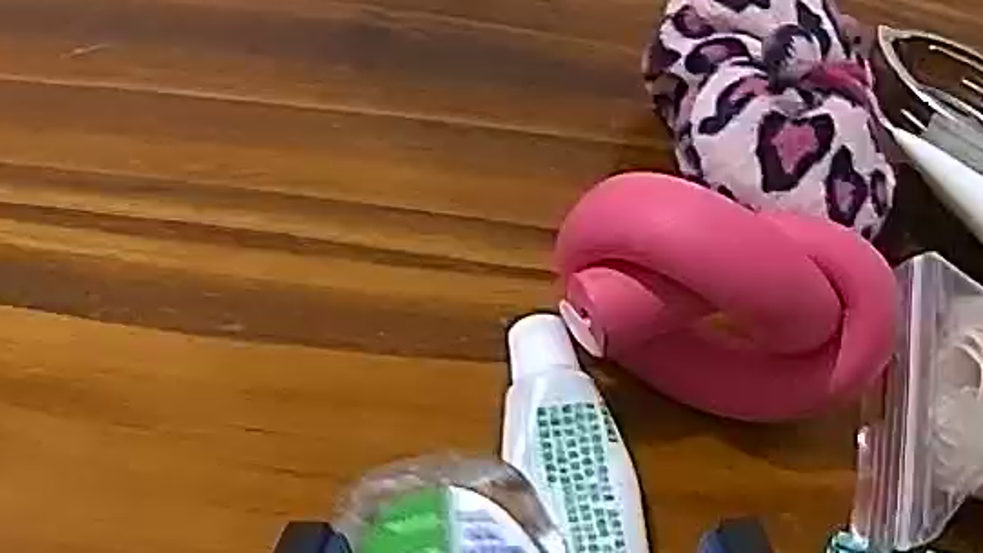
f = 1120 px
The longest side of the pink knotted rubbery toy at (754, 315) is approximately 61 mm.
